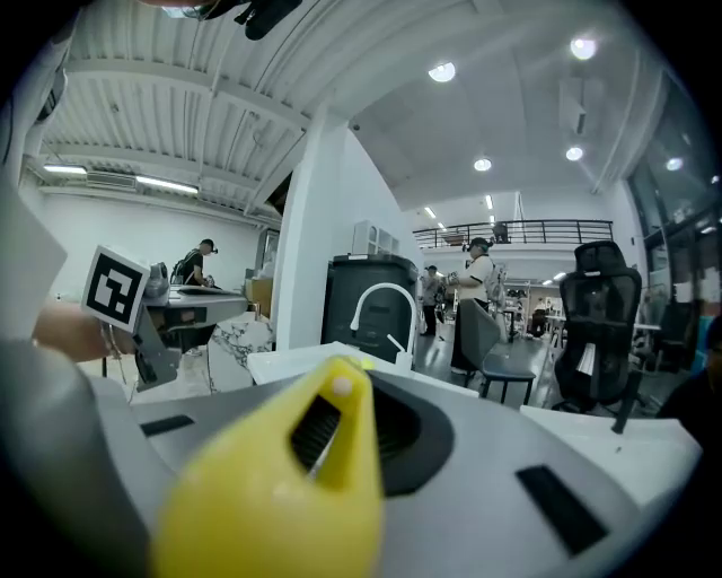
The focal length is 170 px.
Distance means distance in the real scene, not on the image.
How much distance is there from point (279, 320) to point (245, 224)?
131.42 inches

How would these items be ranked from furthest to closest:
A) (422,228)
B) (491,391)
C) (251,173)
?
1. (422,228)
2. (251,173)
3. (491,391)

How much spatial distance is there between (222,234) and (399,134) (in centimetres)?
476.5

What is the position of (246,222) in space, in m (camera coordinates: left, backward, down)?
(2.366, -3.288, -1.425)

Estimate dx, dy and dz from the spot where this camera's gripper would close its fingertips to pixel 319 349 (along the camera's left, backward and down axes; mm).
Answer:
(157, -691, 252)

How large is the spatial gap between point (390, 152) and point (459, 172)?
6.914 ft

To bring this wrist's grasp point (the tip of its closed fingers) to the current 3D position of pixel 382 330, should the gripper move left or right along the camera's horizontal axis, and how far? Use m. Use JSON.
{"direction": "right", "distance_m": 0.177}

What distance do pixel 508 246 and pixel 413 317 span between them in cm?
582.8

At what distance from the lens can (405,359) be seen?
536 mm

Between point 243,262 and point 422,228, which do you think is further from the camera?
point 422,228

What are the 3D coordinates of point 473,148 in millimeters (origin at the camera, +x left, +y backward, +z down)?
(-3058, -3077, -3539)

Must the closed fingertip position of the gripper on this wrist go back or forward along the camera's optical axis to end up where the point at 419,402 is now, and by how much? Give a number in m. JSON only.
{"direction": "back", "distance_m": 0.042}

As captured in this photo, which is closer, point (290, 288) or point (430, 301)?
point (290, 288)

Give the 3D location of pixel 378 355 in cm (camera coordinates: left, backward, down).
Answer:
(-14.7, -94.8, 39.7)

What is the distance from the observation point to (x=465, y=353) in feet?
3.25

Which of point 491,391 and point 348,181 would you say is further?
point 348,181

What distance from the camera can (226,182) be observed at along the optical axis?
6.733 ft

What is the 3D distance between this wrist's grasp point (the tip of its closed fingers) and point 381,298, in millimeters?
885

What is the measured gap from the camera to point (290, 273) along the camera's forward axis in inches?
40.09

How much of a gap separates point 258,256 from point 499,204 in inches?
265.28

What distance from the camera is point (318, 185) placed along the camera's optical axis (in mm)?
1045

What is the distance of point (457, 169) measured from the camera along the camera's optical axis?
154.16 inches

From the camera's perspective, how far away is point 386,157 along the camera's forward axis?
4181mm

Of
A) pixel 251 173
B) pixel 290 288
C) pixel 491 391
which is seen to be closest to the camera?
pixel 290 288

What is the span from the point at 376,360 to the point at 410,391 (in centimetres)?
68.0

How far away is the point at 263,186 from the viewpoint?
2.26 metres

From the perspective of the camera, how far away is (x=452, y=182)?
4.40 m
